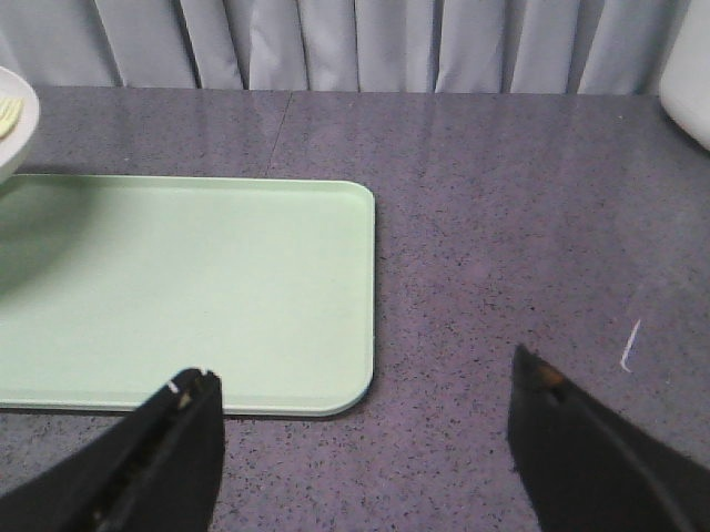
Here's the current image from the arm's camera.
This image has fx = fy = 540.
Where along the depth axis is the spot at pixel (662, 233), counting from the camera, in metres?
About 0.482 metres from the camera.
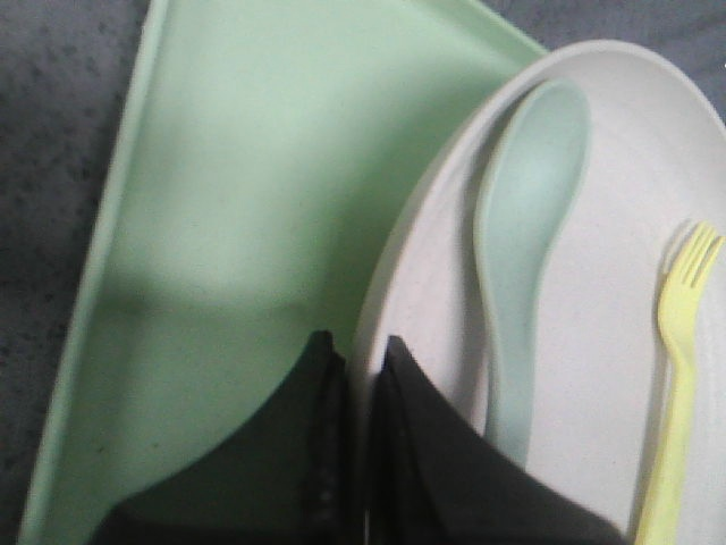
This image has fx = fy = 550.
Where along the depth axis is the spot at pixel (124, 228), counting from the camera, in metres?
About 0.125 metres from the camera.
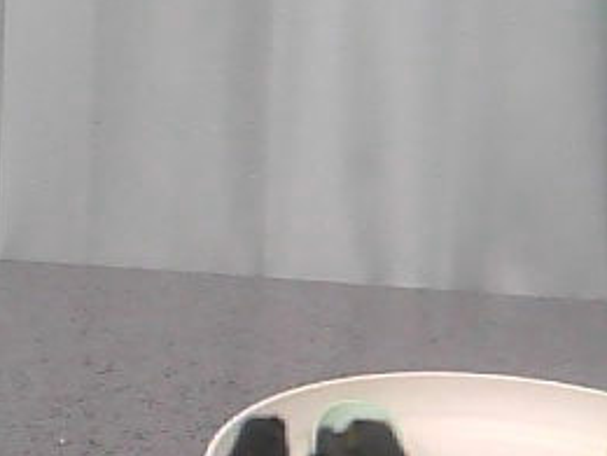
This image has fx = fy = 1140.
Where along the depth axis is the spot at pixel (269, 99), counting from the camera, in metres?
About 0.768 metres from the camera.
